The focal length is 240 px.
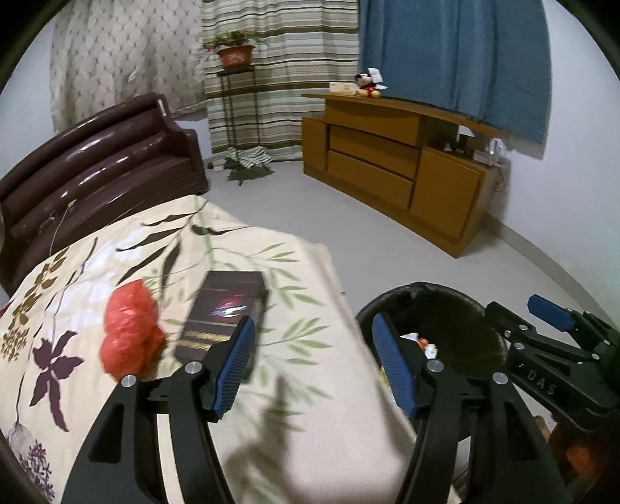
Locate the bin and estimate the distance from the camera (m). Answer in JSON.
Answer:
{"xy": [457, 310], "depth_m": 0.328}

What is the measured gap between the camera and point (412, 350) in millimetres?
84

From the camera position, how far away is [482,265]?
107.0cm

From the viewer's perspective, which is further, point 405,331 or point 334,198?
point 334,198

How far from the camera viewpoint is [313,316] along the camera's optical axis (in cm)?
18.6

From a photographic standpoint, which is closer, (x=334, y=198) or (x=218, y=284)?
(x=218, y=284)

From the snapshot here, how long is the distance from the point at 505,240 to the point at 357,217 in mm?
1054

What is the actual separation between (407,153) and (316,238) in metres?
0.662

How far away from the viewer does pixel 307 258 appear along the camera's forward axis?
0.801ft

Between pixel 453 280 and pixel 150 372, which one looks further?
pixel 453 280

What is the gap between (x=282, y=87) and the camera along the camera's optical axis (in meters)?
1.635

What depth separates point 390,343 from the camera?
0.304 ft

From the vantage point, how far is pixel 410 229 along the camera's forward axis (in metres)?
1.291

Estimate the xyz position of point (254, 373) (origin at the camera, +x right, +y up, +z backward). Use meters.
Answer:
(-0.042, -0.080, -0.152)

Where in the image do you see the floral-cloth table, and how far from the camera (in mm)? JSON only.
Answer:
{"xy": [116, 271], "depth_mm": 234}

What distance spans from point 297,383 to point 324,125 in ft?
5.306

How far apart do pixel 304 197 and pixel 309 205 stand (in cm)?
11.4

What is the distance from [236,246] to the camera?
25.8 cm

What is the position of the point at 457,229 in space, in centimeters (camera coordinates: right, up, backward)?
(71.4, 15.6, -102.2)
